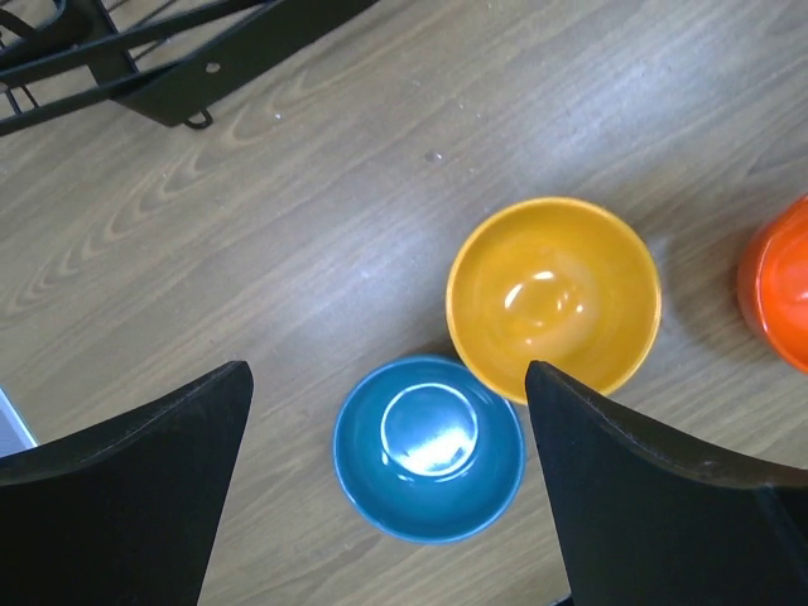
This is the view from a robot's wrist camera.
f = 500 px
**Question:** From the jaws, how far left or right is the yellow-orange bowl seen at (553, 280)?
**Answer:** 94 mm right.

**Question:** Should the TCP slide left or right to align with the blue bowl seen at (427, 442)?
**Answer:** Right.

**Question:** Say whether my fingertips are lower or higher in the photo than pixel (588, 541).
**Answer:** Higher.

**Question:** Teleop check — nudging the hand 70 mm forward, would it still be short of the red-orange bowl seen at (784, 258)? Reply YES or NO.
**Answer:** YES.

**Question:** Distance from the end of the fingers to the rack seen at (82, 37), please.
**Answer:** Roughly 223 mm.

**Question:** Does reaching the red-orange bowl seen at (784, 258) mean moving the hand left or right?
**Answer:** Right.

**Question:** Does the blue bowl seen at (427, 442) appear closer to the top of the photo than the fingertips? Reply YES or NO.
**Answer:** NO.

